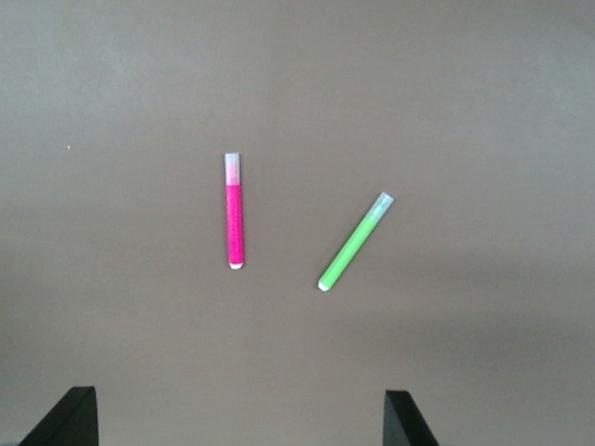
If the arm jogs its gripper a bit to the right in the camera image, does that move it away from or toward the green pen located at (377, 211)? toward
Tapping the magenta pen located at (231, 159) on its right side as the camera sees it: will that move the magenta pen located at (231, 159) away from the green pen located at (377, 211)? yes
